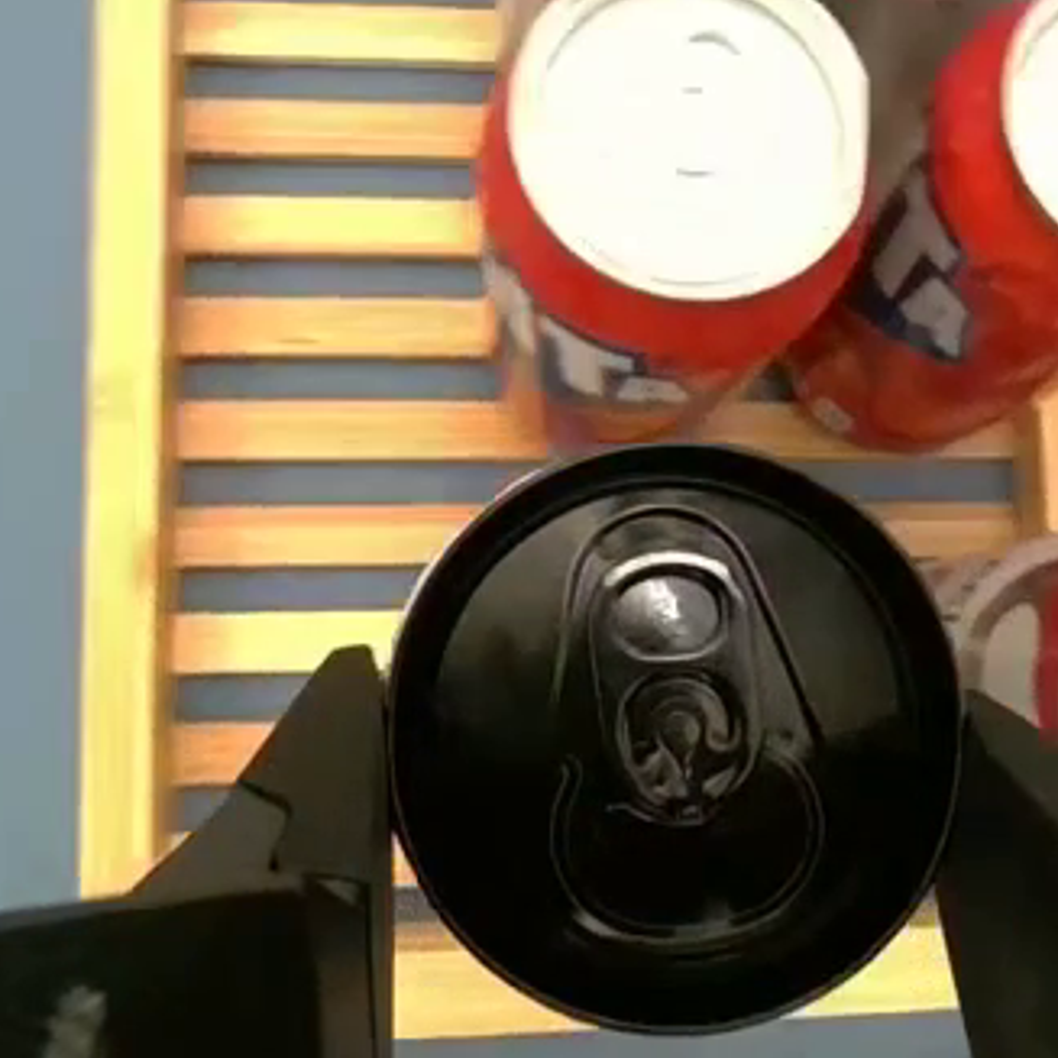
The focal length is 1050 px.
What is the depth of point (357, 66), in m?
0.292
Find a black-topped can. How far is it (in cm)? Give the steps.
Location: (674, 684)
Endpoints: (676, 448), (676, 1030)
Apparent span = 1030 − 448 = 582 px
Real span ≈ 5.6 cm
Depth = focal length × real span / apparent span = 1050 × 5.6 / 582 = 10.1 cm
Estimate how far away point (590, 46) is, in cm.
16.1
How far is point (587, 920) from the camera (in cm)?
10.3
